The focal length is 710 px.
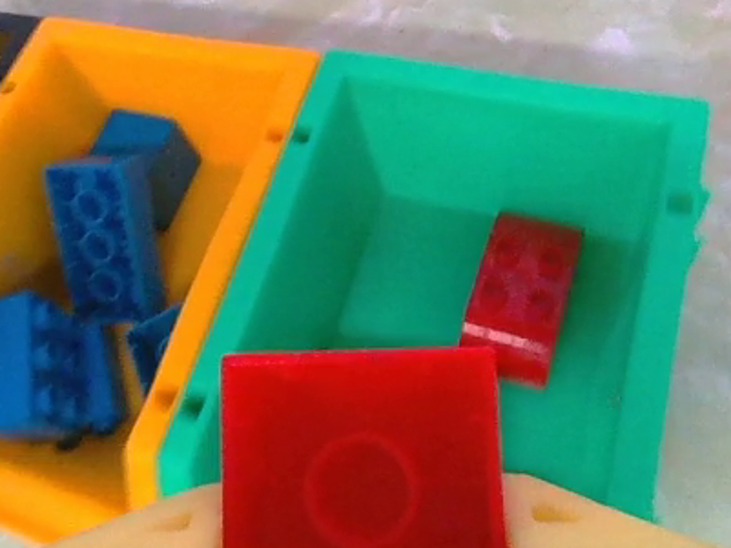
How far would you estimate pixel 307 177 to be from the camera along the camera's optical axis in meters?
0.22

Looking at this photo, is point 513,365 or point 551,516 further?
point 513,365

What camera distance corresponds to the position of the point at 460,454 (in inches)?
3.01

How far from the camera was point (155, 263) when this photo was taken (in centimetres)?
28.0

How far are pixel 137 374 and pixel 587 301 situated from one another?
0.18 meters

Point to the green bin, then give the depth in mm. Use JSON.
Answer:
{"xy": [620, 164], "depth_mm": 221}

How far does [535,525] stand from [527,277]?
0.589ft

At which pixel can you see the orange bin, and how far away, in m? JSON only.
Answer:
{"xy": [217, 73], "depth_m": 0.250}

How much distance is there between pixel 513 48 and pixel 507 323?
0.456 feet

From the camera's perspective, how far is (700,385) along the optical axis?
0.25 m

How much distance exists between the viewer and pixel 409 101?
23.0 cm

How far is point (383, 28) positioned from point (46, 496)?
24.4 centimetres

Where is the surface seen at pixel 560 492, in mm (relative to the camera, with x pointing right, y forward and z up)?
(23, 86, -26)

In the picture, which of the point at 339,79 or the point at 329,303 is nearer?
the point at 339,79

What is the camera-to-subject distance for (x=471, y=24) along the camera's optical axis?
32.5cm

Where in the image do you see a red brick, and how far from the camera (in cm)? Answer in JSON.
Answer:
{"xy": [363, 501], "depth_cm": 7.5}

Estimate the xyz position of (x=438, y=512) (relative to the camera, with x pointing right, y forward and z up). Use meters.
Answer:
(0.008, 0.075, -0.025)

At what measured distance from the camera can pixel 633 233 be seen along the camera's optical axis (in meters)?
0.25

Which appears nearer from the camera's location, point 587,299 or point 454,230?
point 587,299

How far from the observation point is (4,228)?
0.865 ft
